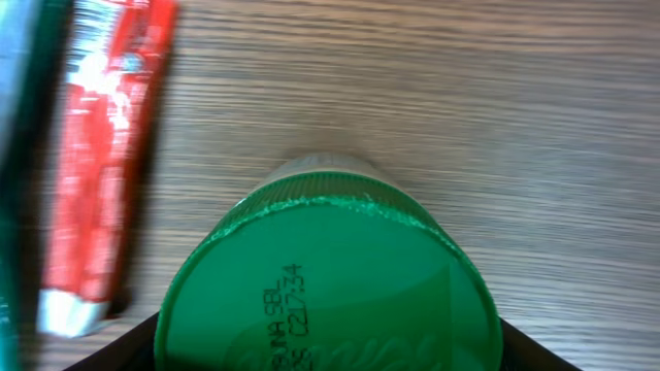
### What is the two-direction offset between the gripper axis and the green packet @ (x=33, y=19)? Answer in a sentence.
It's 4.1 inches left and 3.0 inches up in the gripper's frame.

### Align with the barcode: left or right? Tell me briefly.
Left, that's it.

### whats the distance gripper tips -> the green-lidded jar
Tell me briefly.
About 1.6 inches.

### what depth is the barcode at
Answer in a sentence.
I'd estimate 4.7 inches.

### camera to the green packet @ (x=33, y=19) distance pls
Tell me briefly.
Approximately 4.7 inches.

